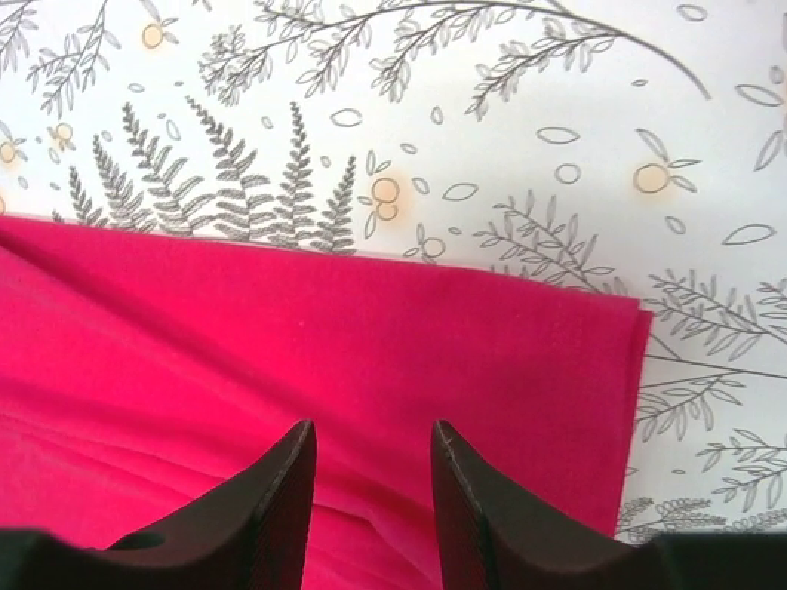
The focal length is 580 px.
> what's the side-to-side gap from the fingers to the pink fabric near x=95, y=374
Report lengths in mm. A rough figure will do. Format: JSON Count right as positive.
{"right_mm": -117}
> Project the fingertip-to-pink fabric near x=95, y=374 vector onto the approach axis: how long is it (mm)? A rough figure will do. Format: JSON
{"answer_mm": 69}
